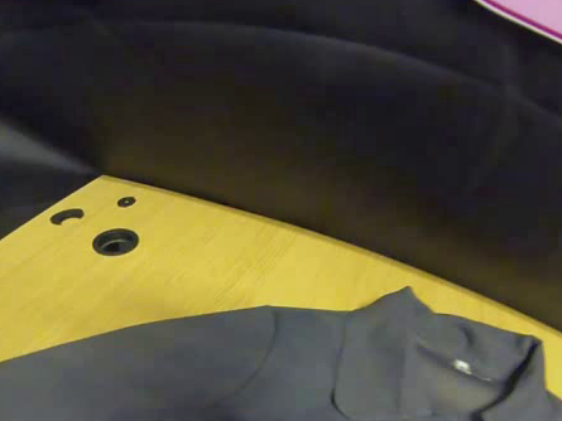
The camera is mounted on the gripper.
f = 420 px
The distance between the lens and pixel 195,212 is 51 cm.
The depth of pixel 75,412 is 22 cm.
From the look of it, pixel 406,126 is 33 cm from the camera.
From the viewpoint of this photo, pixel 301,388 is 28 cm away.
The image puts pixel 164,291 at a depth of 37 cm.
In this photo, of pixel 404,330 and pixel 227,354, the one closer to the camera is pixel 227,354.
